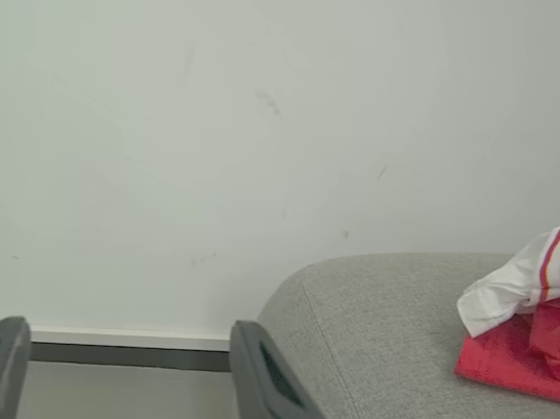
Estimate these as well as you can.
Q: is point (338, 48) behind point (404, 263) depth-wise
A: Yep.
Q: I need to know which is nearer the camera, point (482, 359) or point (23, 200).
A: Point (482, 359).
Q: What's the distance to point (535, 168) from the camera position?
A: 78.0 cm.
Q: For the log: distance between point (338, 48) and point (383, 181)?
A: 18.2 cm.
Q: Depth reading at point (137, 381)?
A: 77.2 cm.
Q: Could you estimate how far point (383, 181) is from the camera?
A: 75.3 cm.
